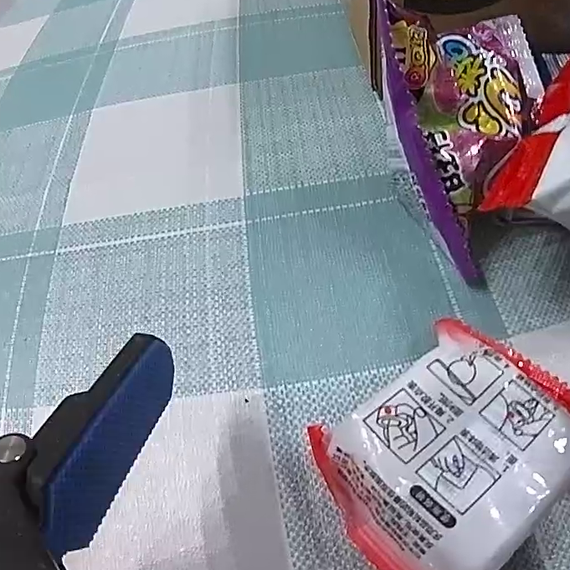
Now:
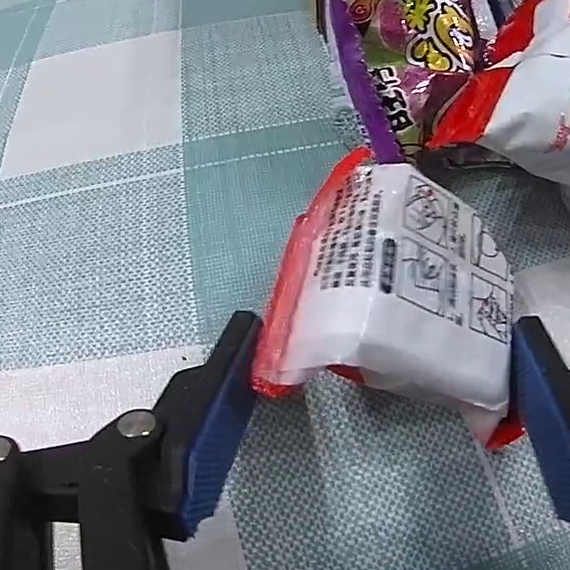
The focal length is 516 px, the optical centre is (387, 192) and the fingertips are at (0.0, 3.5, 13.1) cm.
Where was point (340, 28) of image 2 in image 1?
[396, 95]
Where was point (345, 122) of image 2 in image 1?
[400, 182]
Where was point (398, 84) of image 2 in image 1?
[451, 147]
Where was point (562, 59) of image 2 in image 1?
out of view
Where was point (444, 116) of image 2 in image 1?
[494, 178]
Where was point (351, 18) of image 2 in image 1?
[406, 86]
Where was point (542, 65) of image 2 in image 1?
out of view
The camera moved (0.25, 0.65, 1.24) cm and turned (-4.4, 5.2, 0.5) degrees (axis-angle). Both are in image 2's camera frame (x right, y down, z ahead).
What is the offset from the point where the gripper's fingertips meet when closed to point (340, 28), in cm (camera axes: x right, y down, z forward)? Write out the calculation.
Same point in image 1: (396, 95)
Lens distortion: too large to triangulate
Depth ≈ 16.8 cm
Right of the camera ≈ -1.6 cm
Down from the camera ≈ -5.6 cm
From the fingertips = (right, down, depth) - fingertips = (-1.6, -5.6, 16.8) - (0.0, 3.5, 13.1) = (-1.6, -9.1, 3.7) cm
Would closing now pinch that exact spot? no
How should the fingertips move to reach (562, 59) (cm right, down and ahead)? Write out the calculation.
Same point in image 1: out of view, so can't triangulate
Depth ≈ 15.3 cm
Right of the camera ≈ 5.6 cm
Down from the camera ≈ -4.2 cm
From the fingertips = (right, down, depth) - fingertips = (5.6, -4.2, 15.3) - (0.0, 3.5, 13.1) = (5.6, -7.7, 2.2) cm
Would closing now pinch that exact spot? no
